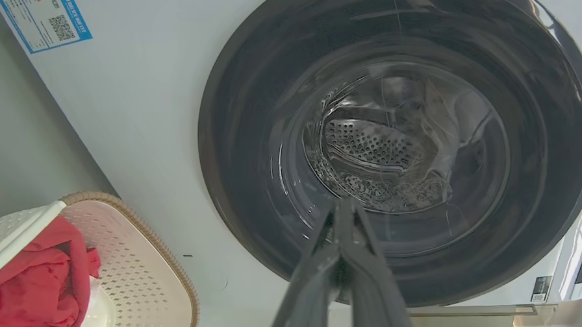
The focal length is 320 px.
- distance from camera to the surface at (404, 160), in centimetres? Number only.
= 43.8
- Which is further off, the surface at (170, 299) or the surface at (221, 89)?
= surface at (170, 299)
- I'd like the distance from the camera to the surface at (284, 0). Report lengths in centimetres. Number only.
= 34.5
- what depth is the surface at (255, 12) at
Report lengths in centimetres. Number only.
= 36.3
- Is the surface at (91, 6) less than 30 centimeters from the camera? True or false?
= false
